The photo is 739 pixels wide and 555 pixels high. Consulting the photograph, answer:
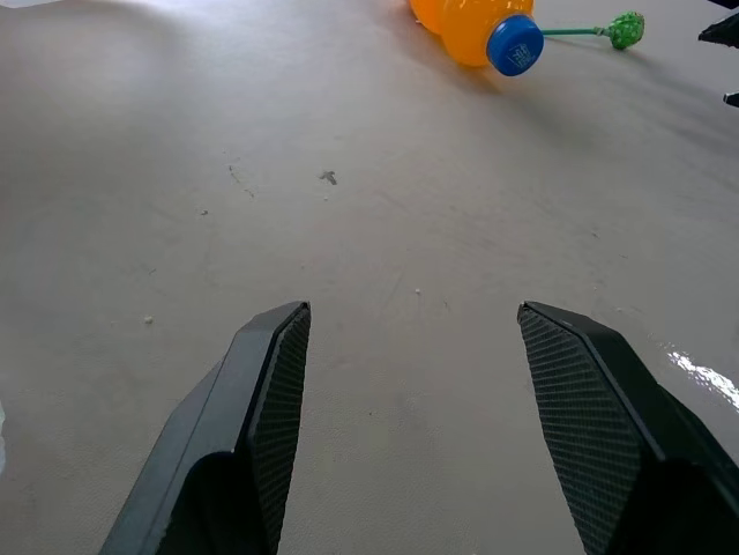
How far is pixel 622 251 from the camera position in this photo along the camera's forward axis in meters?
0.173

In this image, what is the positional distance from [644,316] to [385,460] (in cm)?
10.5

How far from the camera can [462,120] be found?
212 mm

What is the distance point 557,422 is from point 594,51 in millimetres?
294

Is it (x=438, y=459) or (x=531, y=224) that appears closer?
(x=438, y=459)

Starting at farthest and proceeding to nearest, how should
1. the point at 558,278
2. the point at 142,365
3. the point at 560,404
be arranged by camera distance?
the point at 558,278 → the point at 142,365 → the point at 560,404

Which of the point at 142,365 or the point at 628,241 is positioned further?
the point at 628,241

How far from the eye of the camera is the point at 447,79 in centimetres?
23.6

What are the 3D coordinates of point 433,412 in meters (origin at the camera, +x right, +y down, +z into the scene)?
(0.016, 0.034, 0.116)

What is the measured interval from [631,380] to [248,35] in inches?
9.46

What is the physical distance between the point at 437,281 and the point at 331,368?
0.048 m

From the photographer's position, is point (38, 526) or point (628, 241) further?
point (628, 241)

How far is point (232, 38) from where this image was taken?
0.752 feet

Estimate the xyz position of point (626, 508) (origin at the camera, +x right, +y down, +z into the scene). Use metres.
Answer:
(0.035, 0.031, 0.062)

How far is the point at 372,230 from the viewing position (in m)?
0.160

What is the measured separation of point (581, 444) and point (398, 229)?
4.00 inches

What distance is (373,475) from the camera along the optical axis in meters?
0.103

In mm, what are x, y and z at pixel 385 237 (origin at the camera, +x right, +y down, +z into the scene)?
(6, -15, 159)

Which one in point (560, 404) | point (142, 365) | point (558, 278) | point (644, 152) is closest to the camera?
point (560, 404)

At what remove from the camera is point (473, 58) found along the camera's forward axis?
0.248 m

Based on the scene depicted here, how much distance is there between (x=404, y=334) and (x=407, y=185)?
68 millimetres

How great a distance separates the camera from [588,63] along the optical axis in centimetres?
28.0

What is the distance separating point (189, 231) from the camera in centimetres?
14.8
